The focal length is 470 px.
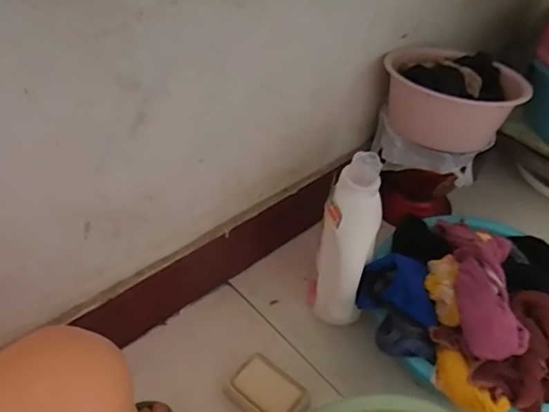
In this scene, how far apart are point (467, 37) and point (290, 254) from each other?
64.2 centimetres

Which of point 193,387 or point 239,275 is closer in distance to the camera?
point 193,387

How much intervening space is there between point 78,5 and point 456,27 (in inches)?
33.26

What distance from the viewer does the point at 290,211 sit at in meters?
0.905

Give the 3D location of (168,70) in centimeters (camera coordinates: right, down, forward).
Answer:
(-13.3, -17.0, 59.1)

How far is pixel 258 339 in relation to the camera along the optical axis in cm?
78.5

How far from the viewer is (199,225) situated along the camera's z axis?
2.571 ft

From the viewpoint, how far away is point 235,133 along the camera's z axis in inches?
28.91

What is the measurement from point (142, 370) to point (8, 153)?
1.332 feet

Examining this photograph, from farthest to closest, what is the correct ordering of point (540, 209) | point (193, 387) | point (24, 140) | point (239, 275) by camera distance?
1. point (540, 209)
2. point (239, 275)
3. point (193, 387)
4. point (24, 140)

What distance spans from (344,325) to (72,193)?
1.567ft

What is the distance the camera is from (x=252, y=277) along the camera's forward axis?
0.913 metres

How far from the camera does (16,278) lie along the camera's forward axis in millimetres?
618

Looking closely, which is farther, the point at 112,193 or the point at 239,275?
the point at 239,275

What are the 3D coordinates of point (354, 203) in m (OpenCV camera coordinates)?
(0.118, -0.004, 0.700)

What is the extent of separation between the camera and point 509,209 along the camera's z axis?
108.7 centimetres

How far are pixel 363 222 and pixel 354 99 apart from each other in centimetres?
30.9

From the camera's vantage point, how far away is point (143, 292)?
751 mm

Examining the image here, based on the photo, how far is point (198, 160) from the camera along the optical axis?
2.334 ft

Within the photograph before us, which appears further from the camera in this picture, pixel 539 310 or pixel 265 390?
pixel 265 390

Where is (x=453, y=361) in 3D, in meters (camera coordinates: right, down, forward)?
(0.233, 0.201, 0.613)

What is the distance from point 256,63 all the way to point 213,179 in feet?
0.625

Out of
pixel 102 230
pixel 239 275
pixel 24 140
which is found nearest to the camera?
pixel 24 140
